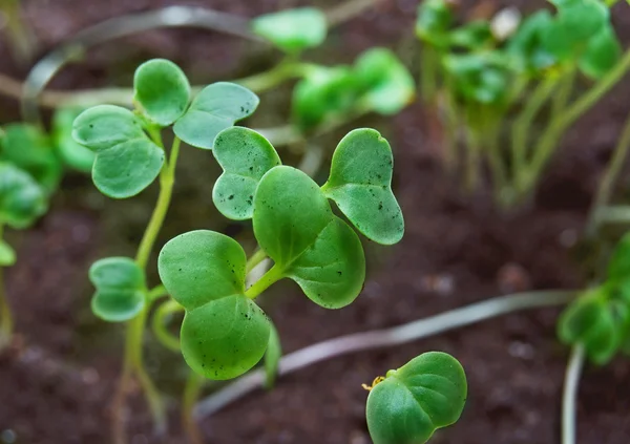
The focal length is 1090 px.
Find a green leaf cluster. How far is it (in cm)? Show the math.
Location: (280, 238)
Opposite edges: (182, 339), (383, 140)
Apparent size = sqrt((383 - 182)^2 + (339 - 140)^2) = 283 px
Real size ≈ 3.1 cm
Distance from the camera = focal length * real size / apparent size = 1090 * 3.1 / 283 = 11.9 cm
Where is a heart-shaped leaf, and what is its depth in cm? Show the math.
Location: (213, 303)
Opposite edges: (189, 232), (237, 375)
Apparent size = sqrt((237 - 189)^2 + (375 - 232)^2) = 151 px
Real size ≈ 1.6 cm
Distance from the camera = focal length * real size / apparent size = 1090 * 1.6 / 151 = 11.5 cm
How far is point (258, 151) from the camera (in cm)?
12.0
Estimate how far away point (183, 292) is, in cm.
11.4
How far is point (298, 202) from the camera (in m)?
0.114
